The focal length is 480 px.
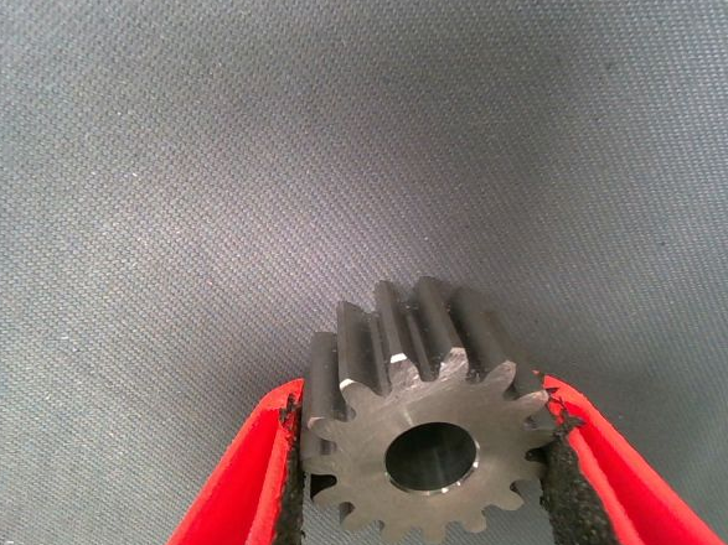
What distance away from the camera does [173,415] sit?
102mm

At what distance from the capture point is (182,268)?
0.09 metres

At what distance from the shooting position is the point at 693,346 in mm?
108

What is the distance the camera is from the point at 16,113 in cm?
7.7

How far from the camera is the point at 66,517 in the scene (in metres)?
0.11

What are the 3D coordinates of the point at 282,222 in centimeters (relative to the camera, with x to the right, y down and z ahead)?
(-1.5, -0.9, 8.8)

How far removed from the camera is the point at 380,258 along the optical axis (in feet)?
0.30

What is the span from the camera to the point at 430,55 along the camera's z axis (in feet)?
0.26

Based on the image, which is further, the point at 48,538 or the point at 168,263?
the point at 48,538

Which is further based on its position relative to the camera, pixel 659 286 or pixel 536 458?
pixel 659 286

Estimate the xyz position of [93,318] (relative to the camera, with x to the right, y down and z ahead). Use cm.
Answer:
(-5.2, 0.9, 9.2)

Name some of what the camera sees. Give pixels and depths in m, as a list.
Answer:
- smaller gear [423,441]: 0.085 m

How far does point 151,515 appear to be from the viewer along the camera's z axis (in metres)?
0.11

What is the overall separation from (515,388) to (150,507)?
0.297 feet

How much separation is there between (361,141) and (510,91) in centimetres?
2.8

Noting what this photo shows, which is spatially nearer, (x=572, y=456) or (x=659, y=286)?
(x=572, y=456)

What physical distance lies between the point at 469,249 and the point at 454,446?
1.44 inches

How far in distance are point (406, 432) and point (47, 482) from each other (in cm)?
8.1
